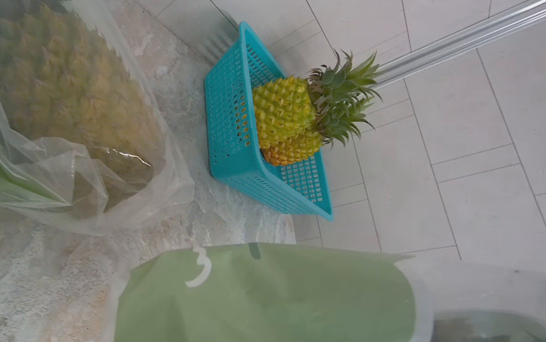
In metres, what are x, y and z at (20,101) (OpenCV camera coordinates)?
(-0.153, -0.040, 0.166)

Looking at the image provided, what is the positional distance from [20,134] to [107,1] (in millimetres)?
297

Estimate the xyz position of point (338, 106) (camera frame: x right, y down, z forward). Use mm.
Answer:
(104, -102, 587)

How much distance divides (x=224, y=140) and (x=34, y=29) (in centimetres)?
30.9

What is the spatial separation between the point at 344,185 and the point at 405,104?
0.208 m

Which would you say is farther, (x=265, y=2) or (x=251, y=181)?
(x=265, y=2)

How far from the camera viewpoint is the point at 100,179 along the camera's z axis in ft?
0.613

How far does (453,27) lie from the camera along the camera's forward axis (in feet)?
2.339

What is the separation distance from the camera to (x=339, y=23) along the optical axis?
638mm

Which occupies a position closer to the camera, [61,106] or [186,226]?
[61,106]

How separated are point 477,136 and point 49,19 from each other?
0.760 m

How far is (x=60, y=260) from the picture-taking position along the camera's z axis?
0.787 ft

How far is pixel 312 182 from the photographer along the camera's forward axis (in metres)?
0.735

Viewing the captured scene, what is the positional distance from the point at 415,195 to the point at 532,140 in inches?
7.95

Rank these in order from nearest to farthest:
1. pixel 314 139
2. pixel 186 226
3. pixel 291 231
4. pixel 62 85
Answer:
pixel 62 85 → pixel 186 226 → pixel 314 139 → pixel 291 231

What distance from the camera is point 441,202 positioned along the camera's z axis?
28.68 inches

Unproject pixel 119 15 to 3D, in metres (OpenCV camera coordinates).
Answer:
(-0.206, -0.194, 0.394)

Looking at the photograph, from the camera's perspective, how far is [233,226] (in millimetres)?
517

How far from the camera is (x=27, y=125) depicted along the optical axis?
16.3 cm

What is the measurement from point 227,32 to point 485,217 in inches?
22.93

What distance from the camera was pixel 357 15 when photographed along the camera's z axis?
633mm

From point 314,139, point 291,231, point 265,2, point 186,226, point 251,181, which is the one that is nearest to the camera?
point 186,226

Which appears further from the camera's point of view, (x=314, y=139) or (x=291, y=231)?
(x=291, y=231)
